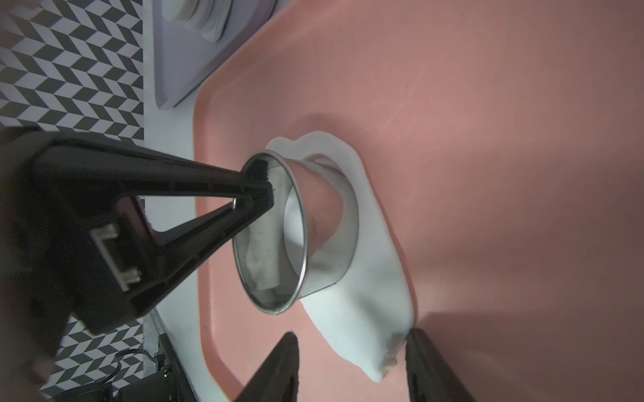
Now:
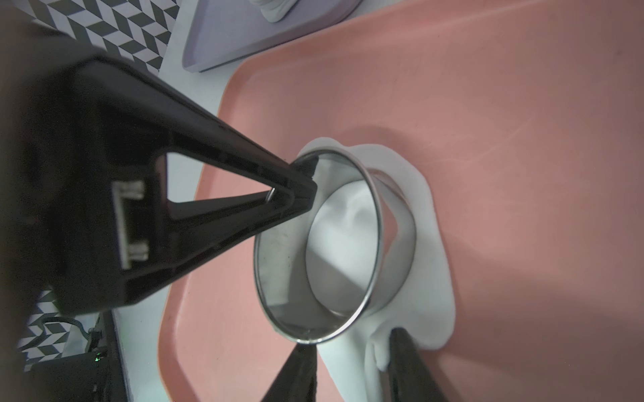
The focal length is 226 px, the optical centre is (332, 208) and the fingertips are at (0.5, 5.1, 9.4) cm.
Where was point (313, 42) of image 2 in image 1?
[248, 51]
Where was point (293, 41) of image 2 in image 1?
[232, 55]
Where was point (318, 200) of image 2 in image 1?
[281, 195]
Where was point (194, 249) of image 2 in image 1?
[179, 264]
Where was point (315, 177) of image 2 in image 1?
[270, 177]
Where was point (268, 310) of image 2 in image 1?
[252, 296]
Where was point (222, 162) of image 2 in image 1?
[174, 190]
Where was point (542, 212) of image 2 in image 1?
[445, 152]
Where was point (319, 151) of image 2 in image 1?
[256, 156]
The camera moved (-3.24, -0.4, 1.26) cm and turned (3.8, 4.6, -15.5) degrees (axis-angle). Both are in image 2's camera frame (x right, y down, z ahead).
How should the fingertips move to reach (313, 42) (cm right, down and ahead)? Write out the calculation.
Match in image 1: (248, 51)
Lens distortion: small, but non-square pixels can throw off triangulation
Estimated depth ~ 15.1 cm
Right of the camera ~ -1.4 cm
Down from the camera ~ -10.4 cm
From the fingertips = (right, down, depth) - fingertips = (-1.4, -10.4, 15.1) - (0.5, 5.1, 9.4) = (-1.9, -15.5, 5.7) cm
Between the fingers? no
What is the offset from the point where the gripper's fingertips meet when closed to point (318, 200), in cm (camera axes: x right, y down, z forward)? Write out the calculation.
Match in image 1: (281, 195)
Lens distortion: small
Corrected for the turn = (281, 195) rotated by (-3.8, -4.6, 15.5) degrees = (265, 194)
Disparity in x = 265 - 318 = -53 px
Pixels from centre = 265 - 332 = -67 px
Depth = (focal length * move right - pixels from centre * move ahead) / disparity = (226 * (-3.24) - (-67) * 1.26) / (-53) = (-732.24 - (-84.42)) / (-53) = -647.82 / (-53) = 12.2 cm
Right of the camera = (x - centre x) * depth / focal length = (318 - 332) * 12.2 / 226 = -0.8 cm
Down from the camera = (y - centre y) * depth / focal length = (200 - 208) * 12.2 / 226 = -0.4 cm
From the fingertips = (right, down, depth) - fingertips = (-0.8, -0.4, 12.2) - (0.5, 5.1, 9.4) = (-1.3, -5.5, 2.8) cm
Between the fingers? no
